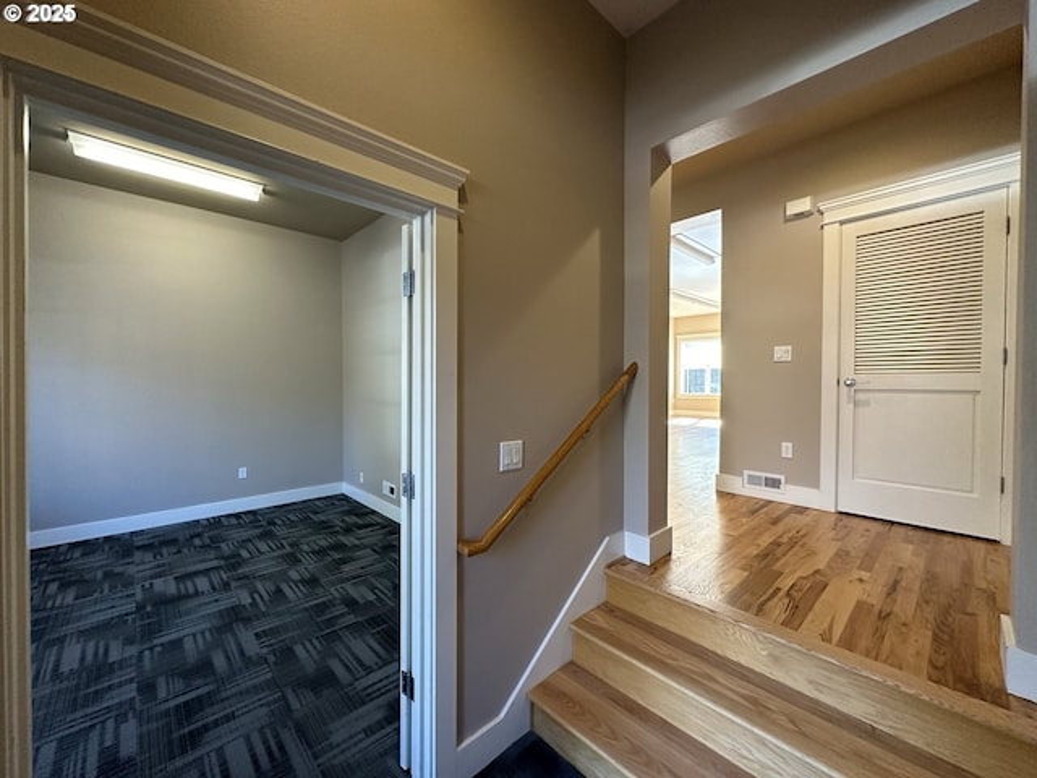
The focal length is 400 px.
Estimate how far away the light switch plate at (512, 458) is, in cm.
162.4
